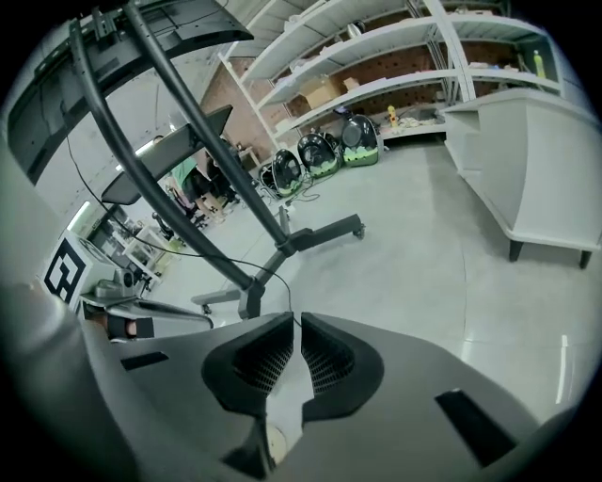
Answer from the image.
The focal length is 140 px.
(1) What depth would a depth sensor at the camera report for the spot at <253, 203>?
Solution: 416 millimetres
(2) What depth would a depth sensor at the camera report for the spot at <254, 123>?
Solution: 2125 millimetres
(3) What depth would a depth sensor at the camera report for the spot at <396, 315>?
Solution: 292 millimetres
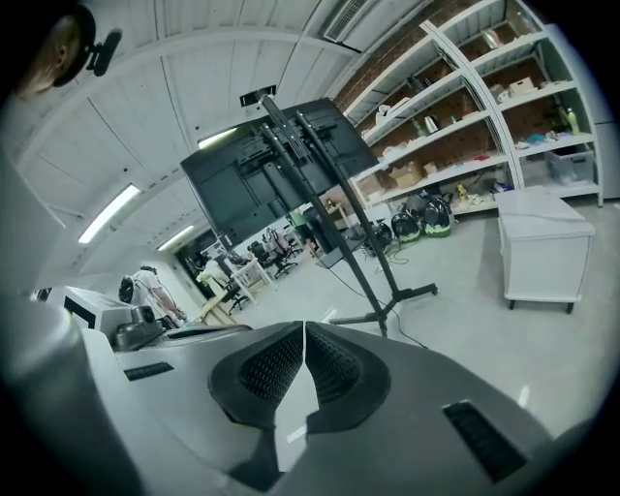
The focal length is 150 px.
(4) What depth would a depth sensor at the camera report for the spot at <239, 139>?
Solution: 734 millimetres
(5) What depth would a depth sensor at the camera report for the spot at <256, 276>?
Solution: 3618 millimetres
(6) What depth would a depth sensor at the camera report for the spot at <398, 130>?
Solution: 1604 millimetres
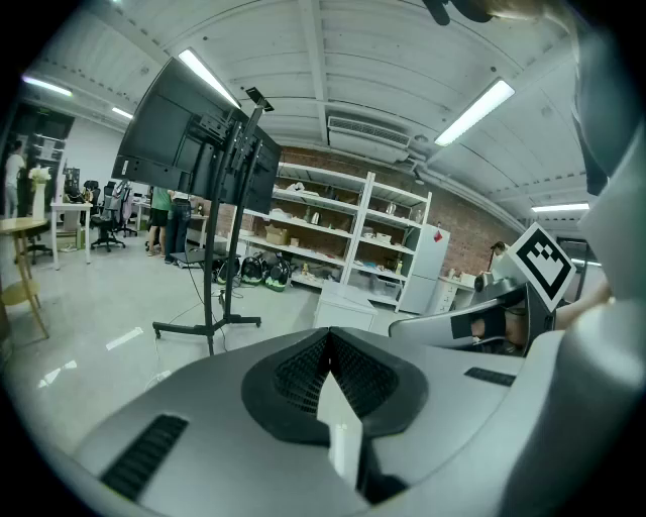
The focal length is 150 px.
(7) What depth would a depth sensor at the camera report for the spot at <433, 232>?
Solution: 2248 millimetres
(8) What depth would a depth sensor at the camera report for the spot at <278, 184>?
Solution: 2777 millimetres
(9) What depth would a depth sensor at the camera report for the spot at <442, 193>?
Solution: 2751 millimetres
